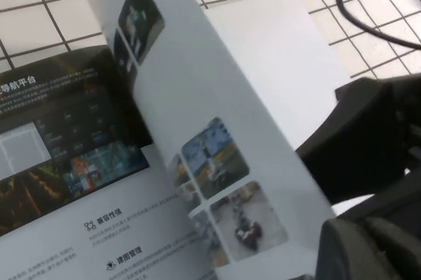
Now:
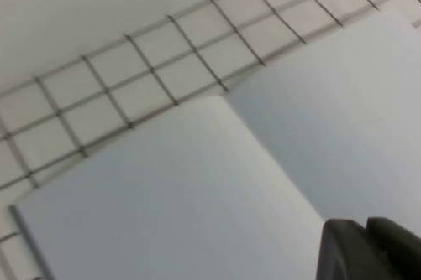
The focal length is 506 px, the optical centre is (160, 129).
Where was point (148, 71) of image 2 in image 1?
[40, 2]
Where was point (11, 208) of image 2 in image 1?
out of view
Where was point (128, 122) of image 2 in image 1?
[5, 54]
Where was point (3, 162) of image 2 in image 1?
out of view
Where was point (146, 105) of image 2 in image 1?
[31, 39]
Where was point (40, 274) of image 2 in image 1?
out of view
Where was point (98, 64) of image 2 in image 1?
out of view
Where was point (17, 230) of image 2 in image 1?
out of view
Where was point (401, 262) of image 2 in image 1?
on the gripper
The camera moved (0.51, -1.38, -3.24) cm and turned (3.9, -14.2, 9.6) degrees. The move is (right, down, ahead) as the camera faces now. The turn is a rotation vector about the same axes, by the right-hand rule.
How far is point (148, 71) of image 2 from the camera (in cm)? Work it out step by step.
Same point in image 1: (40, 2)
Lens distortion: small
Without the rotation = (40, 2) rotated by (-3.9, 14.2, -9.6) degrees = (152, 52)
Parallax in y = 52 - 71 = -19 px
Pixels from centre = 52 - 129 = -77 px
Depth = (focal length · move down - pixels from centre · move ahead) / parallax = (506 · (-1.38) - (-77) · (-3.24)) / (-19) = (-698.28 - 249.48) / (-19) = -947.76 / (-19) = 49.9 cm
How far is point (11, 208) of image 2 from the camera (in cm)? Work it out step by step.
Same point in image 1: out of view, so can't triangulate
Estimated depth ≈ 43.4 cm
